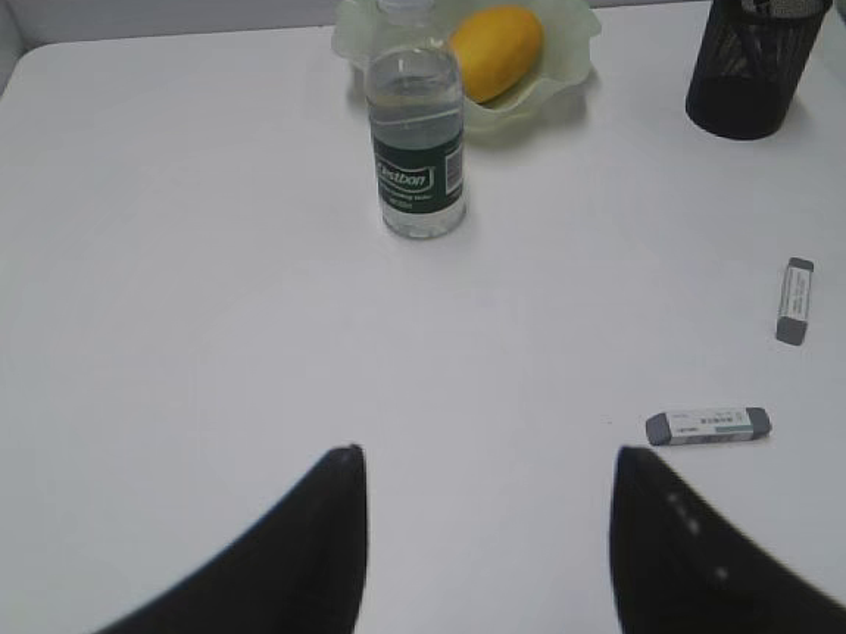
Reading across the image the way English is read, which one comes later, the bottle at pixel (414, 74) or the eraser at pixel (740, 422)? The eraser.
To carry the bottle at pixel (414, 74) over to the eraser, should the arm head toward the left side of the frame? No.
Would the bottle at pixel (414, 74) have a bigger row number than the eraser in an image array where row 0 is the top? No.
